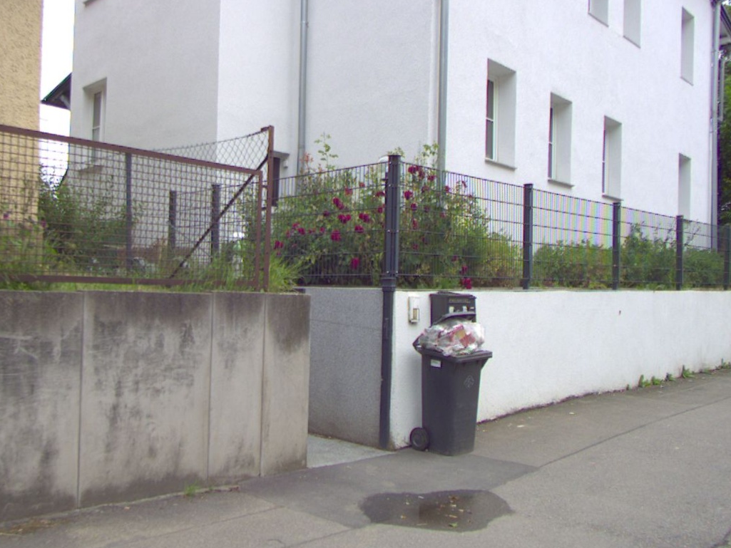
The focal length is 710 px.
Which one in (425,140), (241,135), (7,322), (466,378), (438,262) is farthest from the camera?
(241,135)

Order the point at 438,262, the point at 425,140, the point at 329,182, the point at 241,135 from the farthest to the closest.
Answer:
the point at 241,135, the point at 425,140, the point at 329,182, the point at 438,262

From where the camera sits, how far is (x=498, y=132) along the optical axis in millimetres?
10840

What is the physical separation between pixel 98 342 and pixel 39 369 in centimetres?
39

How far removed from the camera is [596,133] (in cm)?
1269

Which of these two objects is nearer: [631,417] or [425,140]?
[631,417]

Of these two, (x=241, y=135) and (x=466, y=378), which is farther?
(x=241, y=135)

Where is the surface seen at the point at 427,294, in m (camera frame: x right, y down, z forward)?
(0.54, 0.19, 6.73)

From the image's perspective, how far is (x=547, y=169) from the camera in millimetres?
11354

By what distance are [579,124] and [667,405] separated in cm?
499

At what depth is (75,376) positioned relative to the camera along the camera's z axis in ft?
12.6

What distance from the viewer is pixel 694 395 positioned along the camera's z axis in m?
9.87

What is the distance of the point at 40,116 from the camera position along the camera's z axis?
21.1 ft

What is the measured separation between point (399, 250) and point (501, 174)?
119 inches

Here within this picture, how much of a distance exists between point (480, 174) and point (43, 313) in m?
7.13

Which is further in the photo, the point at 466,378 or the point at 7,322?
the point at 466,378

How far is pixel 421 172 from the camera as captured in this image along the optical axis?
732 cm

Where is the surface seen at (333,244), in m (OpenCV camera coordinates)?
(-0.37, -0.32, 7.82)

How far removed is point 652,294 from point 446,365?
5.88 metres

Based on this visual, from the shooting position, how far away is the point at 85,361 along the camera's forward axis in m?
3.93

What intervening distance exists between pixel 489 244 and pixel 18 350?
6.28 m

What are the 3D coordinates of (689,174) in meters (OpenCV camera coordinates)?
(6.80, -2.04, 16.84)

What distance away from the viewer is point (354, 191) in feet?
25.8
